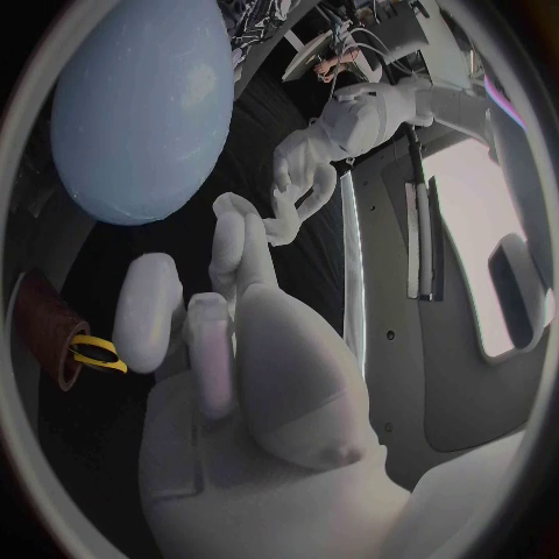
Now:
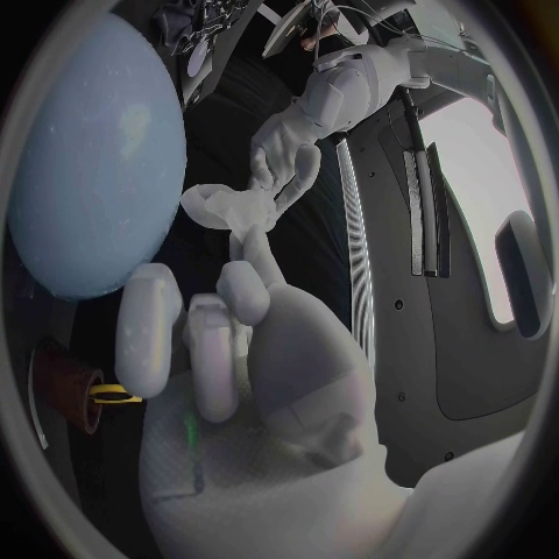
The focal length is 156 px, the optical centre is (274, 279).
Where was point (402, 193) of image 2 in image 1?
[400, 227]
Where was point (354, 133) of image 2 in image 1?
[359, 167]
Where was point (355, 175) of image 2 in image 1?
[357, 207]
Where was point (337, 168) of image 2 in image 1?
[339, 199]
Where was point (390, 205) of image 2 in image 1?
[388, 239]
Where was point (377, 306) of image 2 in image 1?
[369, 337]
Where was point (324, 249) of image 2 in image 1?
[321, 273]
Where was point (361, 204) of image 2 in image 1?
[360, 235]
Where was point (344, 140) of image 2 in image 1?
[348, 172]
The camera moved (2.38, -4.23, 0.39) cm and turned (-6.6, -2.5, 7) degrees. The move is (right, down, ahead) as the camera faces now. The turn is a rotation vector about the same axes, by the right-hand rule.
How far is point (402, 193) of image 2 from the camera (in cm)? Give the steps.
Same point in image 1: (400, 227)
Lens distortion: too large to triangulate
Depth by eye ≈ 127.2 cm
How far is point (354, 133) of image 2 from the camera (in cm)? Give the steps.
Same point in image 1: (359, 167)
Lens distortion: too large to triangulate
Depth by eye ≈ 207.9 cm
